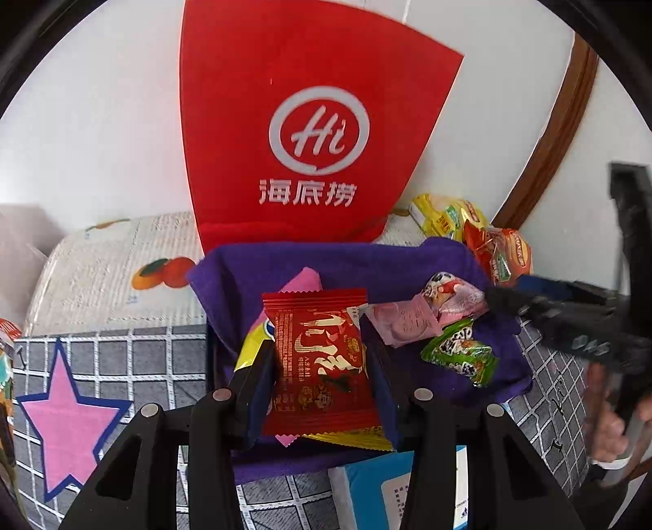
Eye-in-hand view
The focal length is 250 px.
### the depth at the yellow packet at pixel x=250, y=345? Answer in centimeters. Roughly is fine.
About 17 centimeters

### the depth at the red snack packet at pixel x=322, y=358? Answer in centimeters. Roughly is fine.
About 10 centimeters

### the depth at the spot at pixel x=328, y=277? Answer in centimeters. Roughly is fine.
About 27 centimeters

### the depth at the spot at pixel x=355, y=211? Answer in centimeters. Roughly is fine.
About 27 centimeters

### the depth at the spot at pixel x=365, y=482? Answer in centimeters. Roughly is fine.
About 11 centimeters

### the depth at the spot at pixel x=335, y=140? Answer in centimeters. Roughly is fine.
About 19 centimeters

